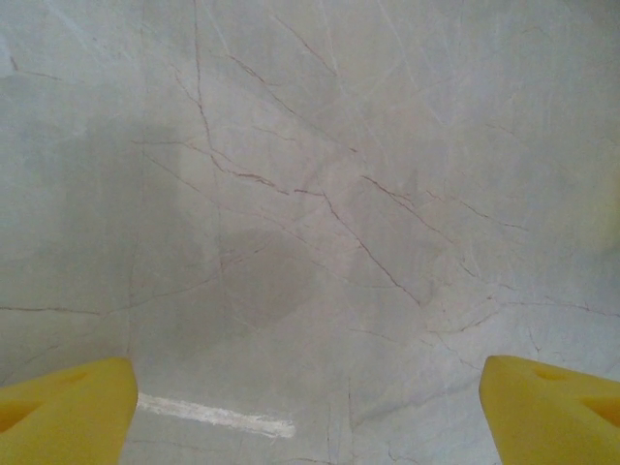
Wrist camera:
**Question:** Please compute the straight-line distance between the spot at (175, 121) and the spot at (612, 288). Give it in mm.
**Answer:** Roughly 230 mm.

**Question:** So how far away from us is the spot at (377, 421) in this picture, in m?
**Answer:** Roughly 0.14 m.

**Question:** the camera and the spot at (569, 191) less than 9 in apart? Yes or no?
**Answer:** Yes.

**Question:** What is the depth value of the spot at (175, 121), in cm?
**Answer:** Roughly 10 cm.

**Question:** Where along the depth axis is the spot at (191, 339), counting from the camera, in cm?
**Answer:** Roughly 11 cm.

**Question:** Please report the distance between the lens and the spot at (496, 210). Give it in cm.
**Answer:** Roughly 15 cm.

